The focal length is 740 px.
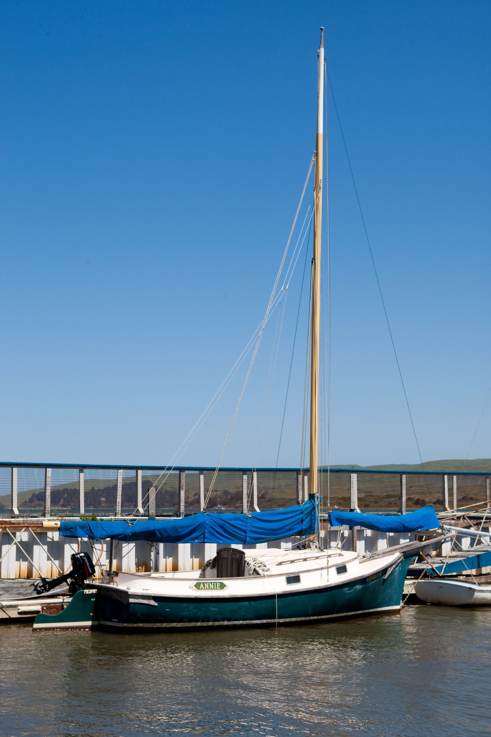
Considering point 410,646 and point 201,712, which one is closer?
point 201,712

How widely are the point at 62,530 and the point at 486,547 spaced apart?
753 inches

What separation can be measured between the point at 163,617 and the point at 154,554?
544 cm

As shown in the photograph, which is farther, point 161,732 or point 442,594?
point 442,594

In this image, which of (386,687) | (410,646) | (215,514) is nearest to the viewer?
(386,687)

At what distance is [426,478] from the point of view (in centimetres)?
5341

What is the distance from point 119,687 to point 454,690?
300 inches

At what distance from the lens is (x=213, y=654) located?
19984mm

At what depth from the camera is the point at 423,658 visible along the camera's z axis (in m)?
19.6

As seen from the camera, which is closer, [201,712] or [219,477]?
[201,712]

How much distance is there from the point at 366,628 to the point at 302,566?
282 cm

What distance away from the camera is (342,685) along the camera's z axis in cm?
1725

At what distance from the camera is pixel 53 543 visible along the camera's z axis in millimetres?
26594

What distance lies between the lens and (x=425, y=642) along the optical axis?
70.5 ft

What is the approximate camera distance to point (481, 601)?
1069 inches

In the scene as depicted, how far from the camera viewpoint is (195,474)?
32094 mm

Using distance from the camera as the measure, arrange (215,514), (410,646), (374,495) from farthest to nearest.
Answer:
(374,495) > (215,514) > (410,646)

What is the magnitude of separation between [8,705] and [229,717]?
461cm

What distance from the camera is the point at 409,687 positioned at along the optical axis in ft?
56.1

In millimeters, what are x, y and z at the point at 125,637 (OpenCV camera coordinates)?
(-3545, 7908, 21906)

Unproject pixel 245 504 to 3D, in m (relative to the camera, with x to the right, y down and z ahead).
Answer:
(-0.02, 5.76, 31.48)

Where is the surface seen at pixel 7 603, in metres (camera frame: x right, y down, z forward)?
(-7.38, 7.29, 23.06)

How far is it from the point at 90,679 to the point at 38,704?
2.00 meters
